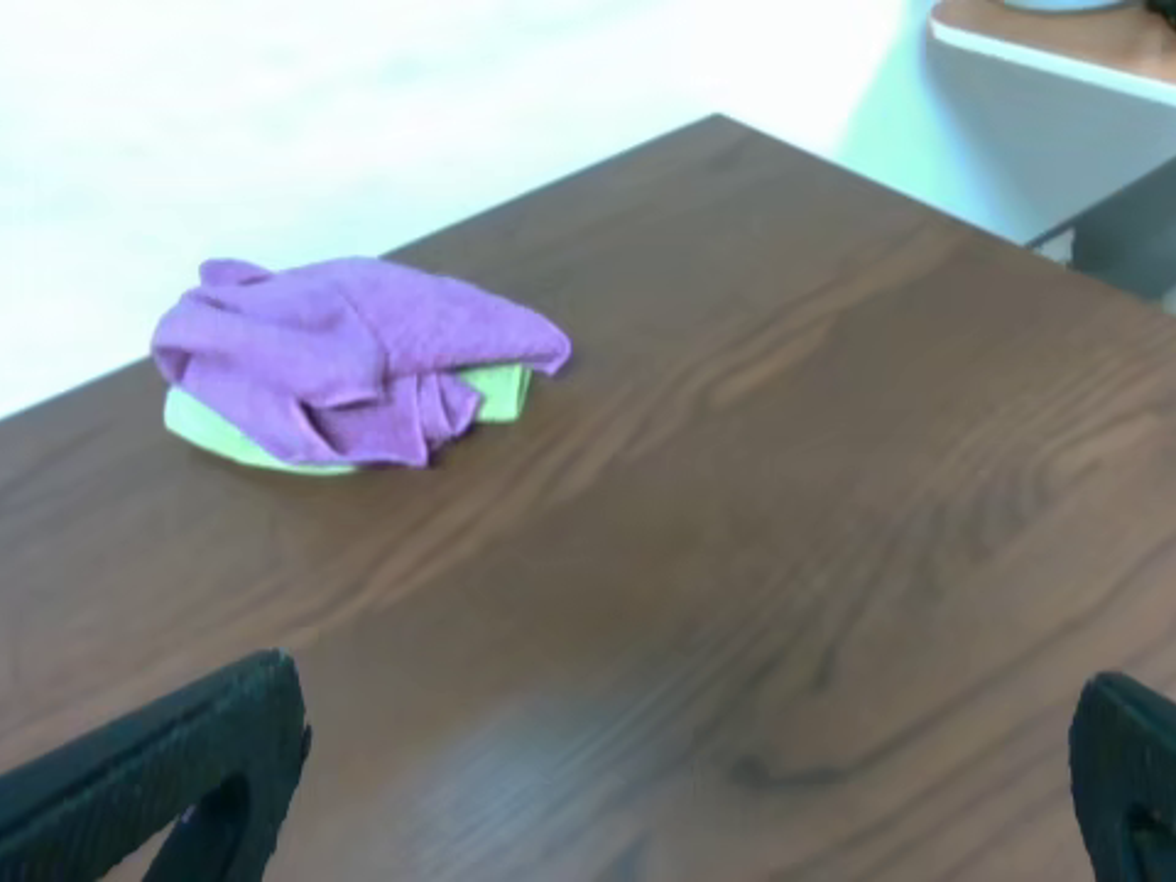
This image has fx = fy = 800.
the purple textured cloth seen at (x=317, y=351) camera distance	0.438 m
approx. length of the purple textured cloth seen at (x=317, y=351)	0.229 m
